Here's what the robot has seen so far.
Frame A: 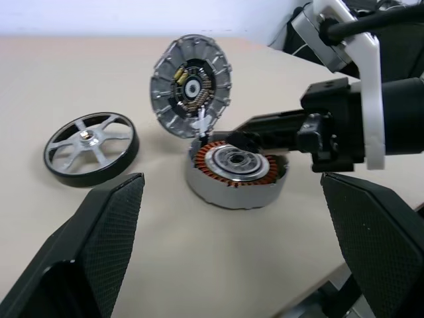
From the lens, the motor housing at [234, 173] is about 9 in away.
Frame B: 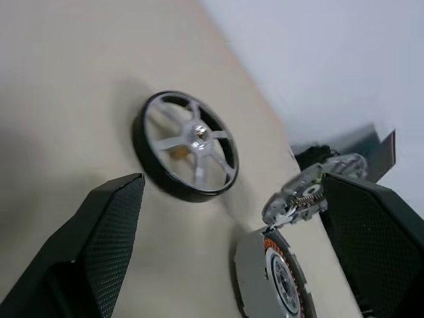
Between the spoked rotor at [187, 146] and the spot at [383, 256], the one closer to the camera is the spot at [383, 256].
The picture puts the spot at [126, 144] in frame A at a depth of 10 in.
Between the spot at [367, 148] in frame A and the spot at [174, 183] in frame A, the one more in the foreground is the spot at [367, 148] in frame A.
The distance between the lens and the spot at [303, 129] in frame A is 6 in.
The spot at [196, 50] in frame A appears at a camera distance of 9 in.
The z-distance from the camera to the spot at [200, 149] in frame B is 7 in.
